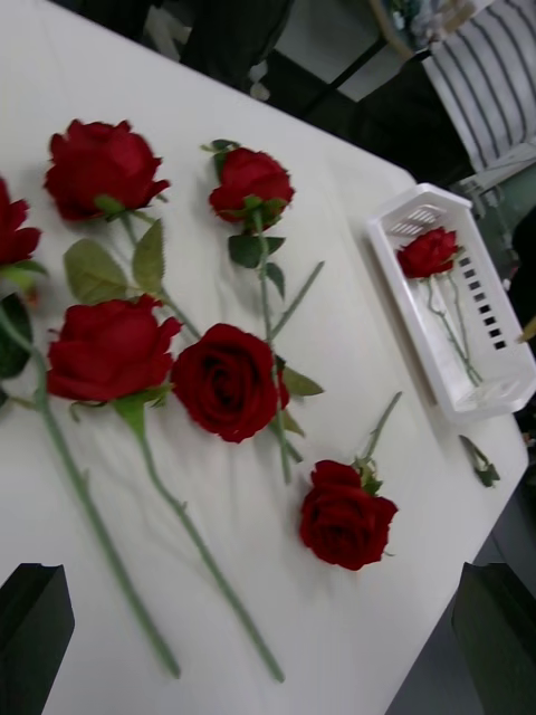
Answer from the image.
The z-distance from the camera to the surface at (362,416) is twenty-one inches.
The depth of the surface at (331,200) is twenty-seven inches.
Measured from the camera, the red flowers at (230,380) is thirteen inches away.
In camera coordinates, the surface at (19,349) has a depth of eleven inches.
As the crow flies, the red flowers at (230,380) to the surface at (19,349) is six inches.
